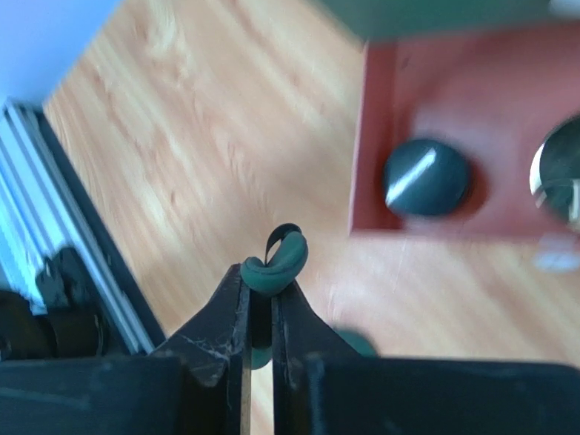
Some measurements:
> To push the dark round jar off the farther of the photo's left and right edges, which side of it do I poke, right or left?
Right
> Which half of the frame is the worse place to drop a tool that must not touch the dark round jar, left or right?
Right
